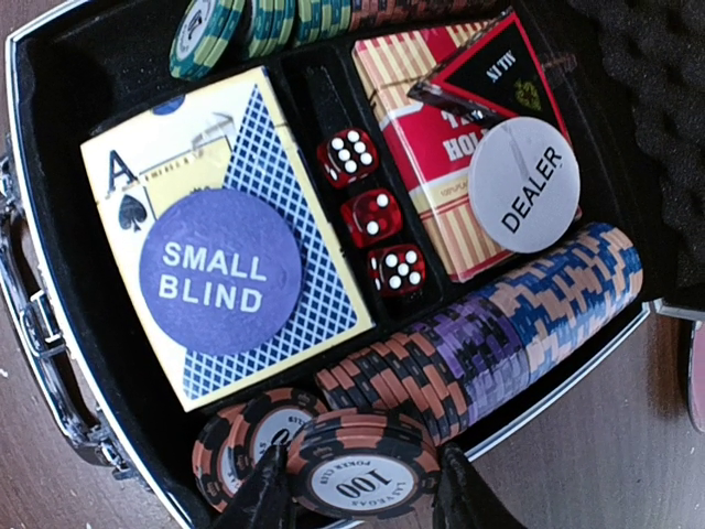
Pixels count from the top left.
Q1. Who's closer to the camera, the spot at pixel [605, 19] or the spot at pixel [397, 510]?
A1. The spot at pixel [397, 510].

Q2. How far is the spot at pixel [618, 55] located from the spot at pixel [474, 197]? Report lengths in mm. No need to be exact. Don't use digits.
A2. Ninety-four millimetres.

Q3. The spot at pixel [474, 197]: less than 76 millimetres from camera? Return a boolean.
A3. False

Q4. Which is nearer to the camera, would you say: the spot at pixel [136, 349] or the spot at pixel [165, 75]?
A4. The spot at pixel [136, 349].

